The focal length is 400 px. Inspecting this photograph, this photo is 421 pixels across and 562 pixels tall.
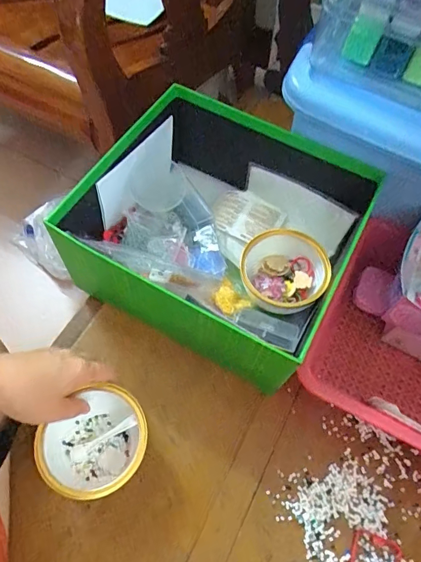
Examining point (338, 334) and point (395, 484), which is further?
point (338, 334)

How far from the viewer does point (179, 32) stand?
0.704 m

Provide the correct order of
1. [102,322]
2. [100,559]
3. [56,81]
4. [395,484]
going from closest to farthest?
[100,559], [395,484], [102,322], [56,81]

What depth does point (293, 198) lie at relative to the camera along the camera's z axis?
1.710ft

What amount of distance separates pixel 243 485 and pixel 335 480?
9.6 centimetres

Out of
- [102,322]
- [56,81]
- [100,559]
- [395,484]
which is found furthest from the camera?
[56,81]

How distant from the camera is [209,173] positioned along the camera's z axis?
1.871 feet

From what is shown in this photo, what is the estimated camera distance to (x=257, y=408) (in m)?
0.448

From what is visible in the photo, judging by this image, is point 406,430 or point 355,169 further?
point 355,169

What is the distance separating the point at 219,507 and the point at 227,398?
0.351ft

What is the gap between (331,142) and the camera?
0.436 m

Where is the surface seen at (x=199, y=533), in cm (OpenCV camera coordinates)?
(-1.1, 24.4, 39.2)

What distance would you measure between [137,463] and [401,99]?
44.3cm

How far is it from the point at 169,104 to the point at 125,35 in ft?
1.269

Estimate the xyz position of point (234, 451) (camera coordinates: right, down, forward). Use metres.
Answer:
(0.025, 0.180, 0.427)

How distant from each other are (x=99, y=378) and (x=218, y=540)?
0.634 ft

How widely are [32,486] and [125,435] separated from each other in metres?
0.096

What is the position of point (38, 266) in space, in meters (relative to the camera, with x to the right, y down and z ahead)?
(-0.411, -0.034, 0.966)

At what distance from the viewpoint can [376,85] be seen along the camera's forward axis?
16.56 inches

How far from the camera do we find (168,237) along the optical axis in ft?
1.603

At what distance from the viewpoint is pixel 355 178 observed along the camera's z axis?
460 mm

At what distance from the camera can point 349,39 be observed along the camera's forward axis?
403 mm

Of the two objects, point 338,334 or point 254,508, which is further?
point 338,334
